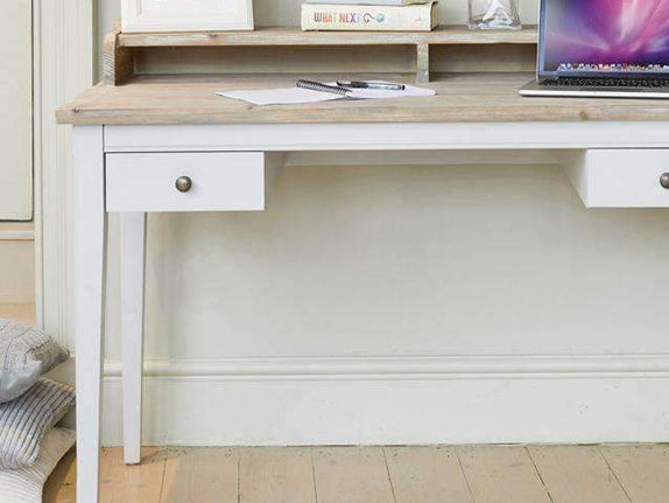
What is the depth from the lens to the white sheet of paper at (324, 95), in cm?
230.5
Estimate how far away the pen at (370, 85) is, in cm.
235.7
